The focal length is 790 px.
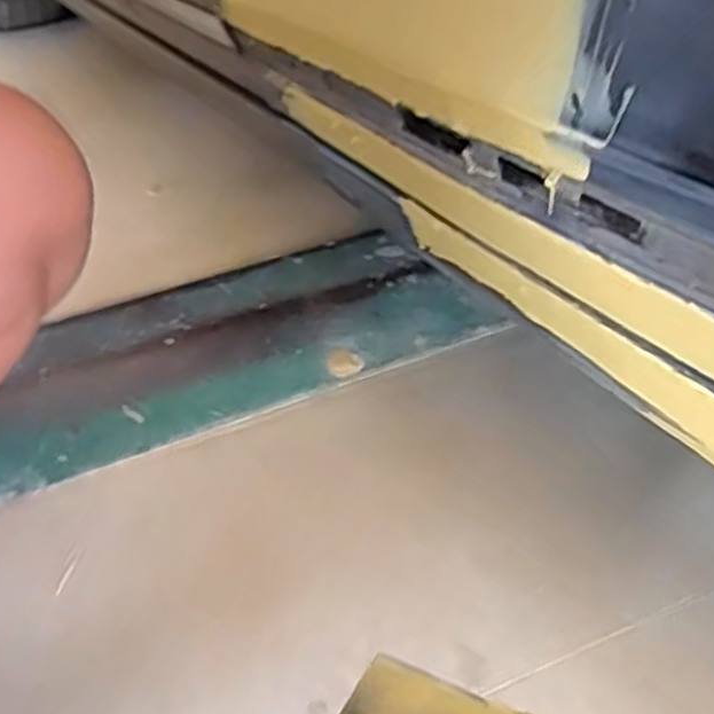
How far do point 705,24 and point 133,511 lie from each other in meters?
0.586

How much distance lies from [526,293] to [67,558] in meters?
0.464

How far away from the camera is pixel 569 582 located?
0.610 meters

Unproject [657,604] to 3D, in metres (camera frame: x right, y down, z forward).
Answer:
(0.228, 0.189, 0.583)

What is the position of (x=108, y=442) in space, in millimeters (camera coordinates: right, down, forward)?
(-236, 84, 745)

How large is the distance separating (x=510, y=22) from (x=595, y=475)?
45.6 cm

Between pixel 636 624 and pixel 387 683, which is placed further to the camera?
pixel 636 624

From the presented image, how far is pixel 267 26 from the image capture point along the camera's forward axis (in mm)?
574

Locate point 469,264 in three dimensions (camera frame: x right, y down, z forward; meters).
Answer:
(0.070, -0.055, 0.517)

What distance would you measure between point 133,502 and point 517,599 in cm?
35.6

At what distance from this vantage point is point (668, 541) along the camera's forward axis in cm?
64.0

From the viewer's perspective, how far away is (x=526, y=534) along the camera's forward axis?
65.7cm

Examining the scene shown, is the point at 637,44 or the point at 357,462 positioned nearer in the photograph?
the point at 637,44

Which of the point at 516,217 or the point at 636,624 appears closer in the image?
the point at 516,217

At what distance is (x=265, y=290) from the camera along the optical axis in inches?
34.62

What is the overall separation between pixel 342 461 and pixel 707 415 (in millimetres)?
407

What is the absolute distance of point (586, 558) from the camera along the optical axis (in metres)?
0.630

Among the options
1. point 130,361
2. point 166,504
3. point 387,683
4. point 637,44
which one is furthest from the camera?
point 130,361

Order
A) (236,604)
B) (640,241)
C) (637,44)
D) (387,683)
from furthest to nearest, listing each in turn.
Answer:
(236,604) > (387,683) > (640,241) > (637,44)

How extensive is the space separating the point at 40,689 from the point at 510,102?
0.525 m

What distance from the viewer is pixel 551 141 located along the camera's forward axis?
0.361 meters

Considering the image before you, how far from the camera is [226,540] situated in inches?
26.58

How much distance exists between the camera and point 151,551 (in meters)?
0.678
